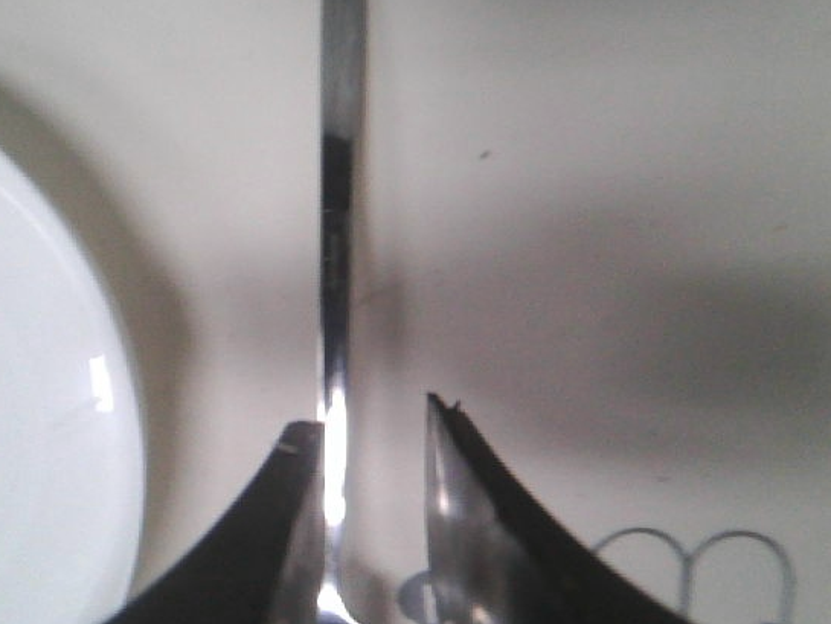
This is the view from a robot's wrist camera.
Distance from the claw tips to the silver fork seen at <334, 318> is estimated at 0.062 m.
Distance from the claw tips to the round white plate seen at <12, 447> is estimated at 0.113 m.
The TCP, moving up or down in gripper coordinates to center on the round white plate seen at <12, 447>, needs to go 0.035 m down.
